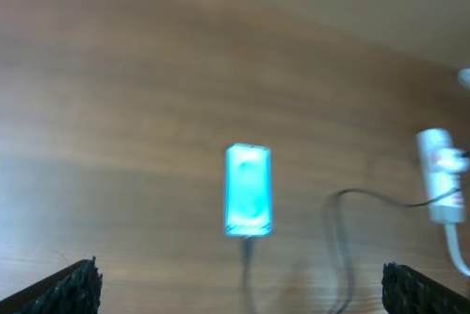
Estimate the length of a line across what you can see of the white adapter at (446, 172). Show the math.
Actual size: about 20.8 cm
Opposite edges: (439, 128), (455, 223)
Size in the image = sqrt((455 - 439)^2 + (223 - 128)^2) = 96 px
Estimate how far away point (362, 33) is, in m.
0.701
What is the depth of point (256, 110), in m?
0.550
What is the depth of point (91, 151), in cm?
43.2
